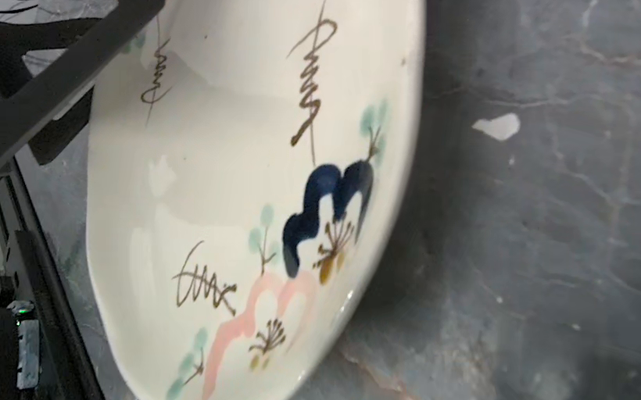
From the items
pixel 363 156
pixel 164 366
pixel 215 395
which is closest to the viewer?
pixel 363 156

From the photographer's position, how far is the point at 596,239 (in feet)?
0.337

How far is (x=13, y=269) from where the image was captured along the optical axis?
14.68 inches

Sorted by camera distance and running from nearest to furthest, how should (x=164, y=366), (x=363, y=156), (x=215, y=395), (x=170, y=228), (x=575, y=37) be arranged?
(x=575, y=37) → (x=363, y=156) → (x=215, y=395) → (x=164, y=366) → (x=170, y=228)

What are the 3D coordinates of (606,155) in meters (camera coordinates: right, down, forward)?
(0.056, -0.008, 0.102)

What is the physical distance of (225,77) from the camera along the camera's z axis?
0.630ft

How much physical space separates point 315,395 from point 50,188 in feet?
0.947

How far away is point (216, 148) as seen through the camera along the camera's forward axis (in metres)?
0.193

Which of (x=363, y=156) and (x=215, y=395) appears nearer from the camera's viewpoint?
(x=363, y=156)

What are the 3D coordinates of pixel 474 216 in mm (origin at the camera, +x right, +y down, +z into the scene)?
(36, 3, 123)

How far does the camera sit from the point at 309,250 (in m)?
0.147

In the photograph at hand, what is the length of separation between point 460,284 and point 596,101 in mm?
48

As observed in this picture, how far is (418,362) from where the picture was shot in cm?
13.2

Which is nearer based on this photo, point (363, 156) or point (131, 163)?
point (363, 156)

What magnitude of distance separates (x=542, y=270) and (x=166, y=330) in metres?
0.133

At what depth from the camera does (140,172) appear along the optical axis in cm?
22.1

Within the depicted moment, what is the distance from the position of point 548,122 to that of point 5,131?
14.4 centimetres

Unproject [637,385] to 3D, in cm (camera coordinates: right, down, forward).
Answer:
(5.7, 3.1, 9.7)

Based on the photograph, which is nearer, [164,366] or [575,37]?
[575,37]

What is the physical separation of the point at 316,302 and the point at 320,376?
0.033m

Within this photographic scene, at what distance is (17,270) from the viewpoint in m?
0.365

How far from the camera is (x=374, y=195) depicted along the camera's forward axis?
117 millimetres

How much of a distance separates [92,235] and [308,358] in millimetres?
138
